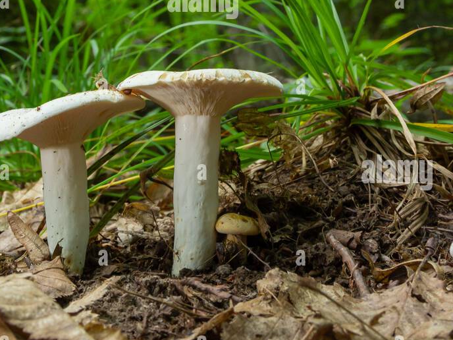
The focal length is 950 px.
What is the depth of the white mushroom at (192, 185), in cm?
46.3
